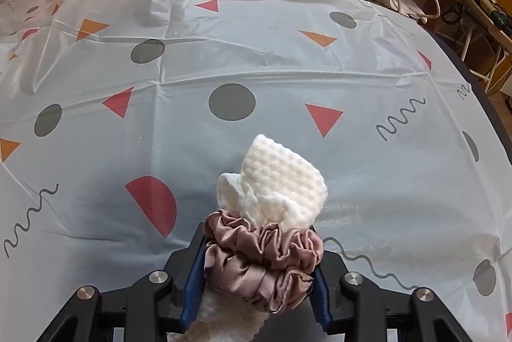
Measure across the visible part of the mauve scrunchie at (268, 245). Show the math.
True size ≈ 1.5 cm
Edges: (258, 262), (267, 224)
Size in the image = √((267 − 258)² + (262 − 224)²) = 39 px
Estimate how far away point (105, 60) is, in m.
0.175
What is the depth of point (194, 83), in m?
0.168
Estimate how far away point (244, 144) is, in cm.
14.9
